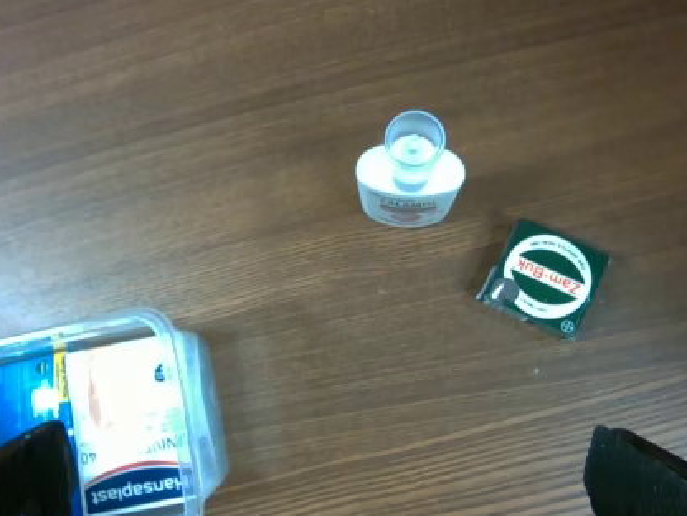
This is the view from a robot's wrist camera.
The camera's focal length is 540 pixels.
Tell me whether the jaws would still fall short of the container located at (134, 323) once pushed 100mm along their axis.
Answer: yes
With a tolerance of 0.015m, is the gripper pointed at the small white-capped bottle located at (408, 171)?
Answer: no
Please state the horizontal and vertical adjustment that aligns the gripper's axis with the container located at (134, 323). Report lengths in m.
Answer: left: 0.16m and down: 0.14m
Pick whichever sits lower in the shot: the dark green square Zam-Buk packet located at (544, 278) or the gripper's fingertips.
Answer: the gripper's fingertips
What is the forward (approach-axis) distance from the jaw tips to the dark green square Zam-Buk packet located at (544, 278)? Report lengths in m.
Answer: about 0.25m
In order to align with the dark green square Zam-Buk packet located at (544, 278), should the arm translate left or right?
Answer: right
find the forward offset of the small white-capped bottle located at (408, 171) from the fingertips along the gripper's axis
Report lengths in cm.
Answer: about 21cm
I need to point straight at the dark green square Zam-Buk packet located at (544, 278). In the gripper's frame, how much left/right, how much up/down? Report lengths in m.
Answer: right: 0.13m and down: 0.09m
